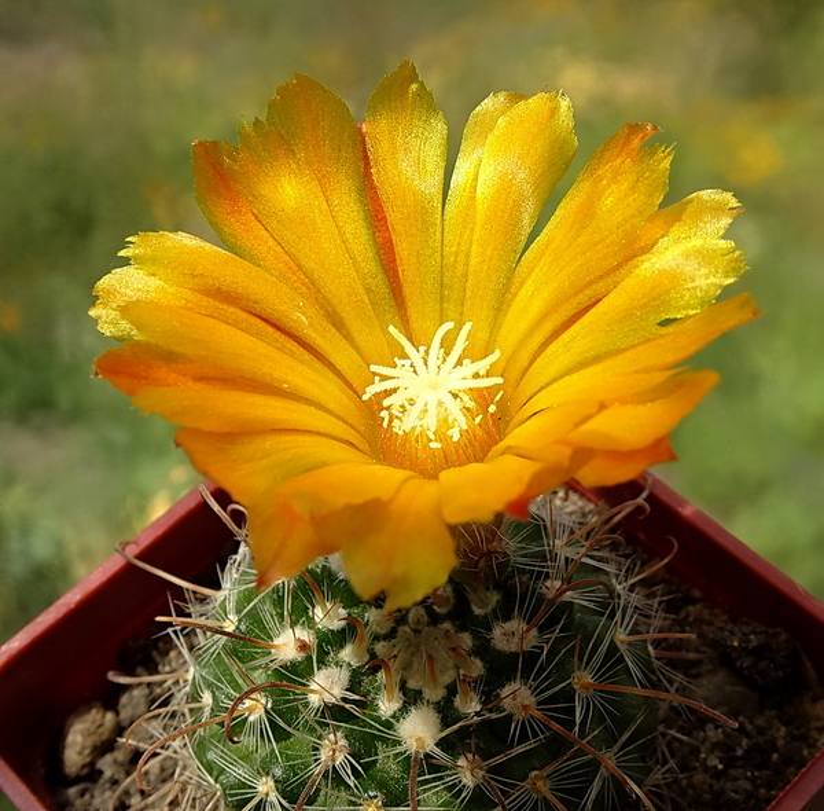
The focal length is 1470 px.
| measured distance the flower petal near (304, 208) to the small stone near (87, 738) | 2.2 inches |
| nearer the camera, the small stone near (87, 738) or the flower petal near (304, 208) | the flower petal |
